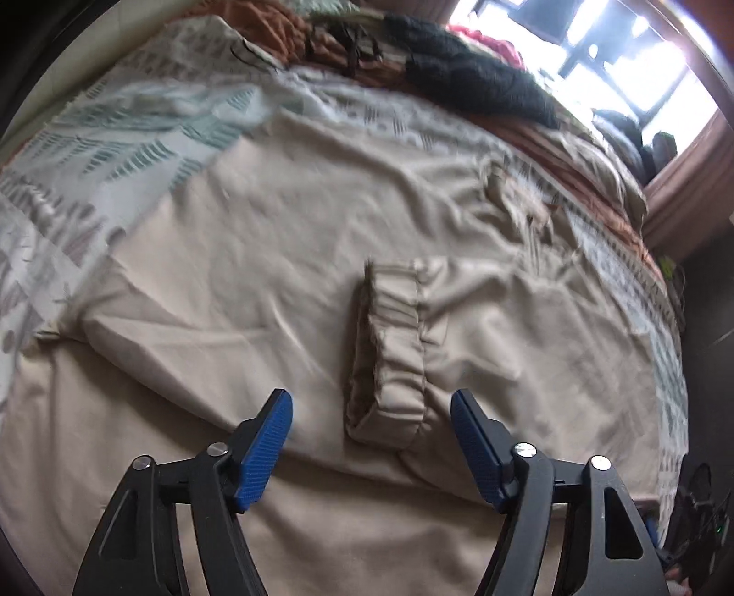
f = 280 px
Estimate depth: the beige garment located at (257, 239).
Somewhere near 171 mm.
